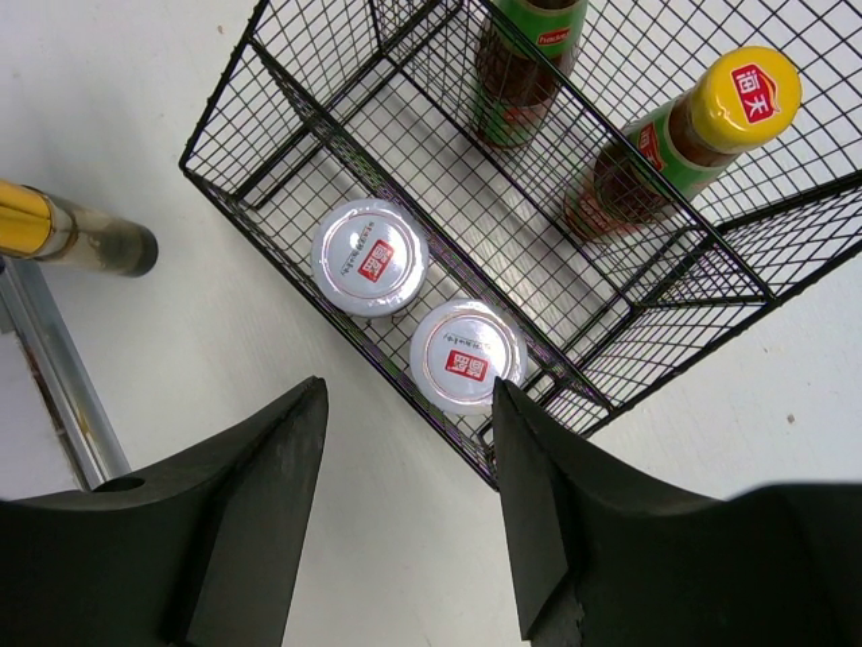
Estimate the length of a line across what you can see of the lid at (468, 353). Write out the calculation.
Physical span ≈ 5.8 cm
Edges: (426, 396), (506, 316)
Span in pixels = √((506 − 426)² + (396 − 316)²) = 113 px
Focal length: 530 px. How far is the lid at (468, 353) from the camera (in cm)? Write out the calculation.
Distance = focal length × physical span / span in pixels = 530 × 5.8 / 113 = 27.2 cm
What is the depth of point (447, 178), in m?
0.399
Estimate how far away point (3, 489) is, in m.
0.404
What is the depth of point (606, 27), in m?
0.394
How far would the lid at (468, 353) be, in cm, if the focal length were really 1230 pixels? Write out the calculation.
Distance = focal length × physical span / span in pixels = 1230 × 5.8 / 113 = 63.1 cm
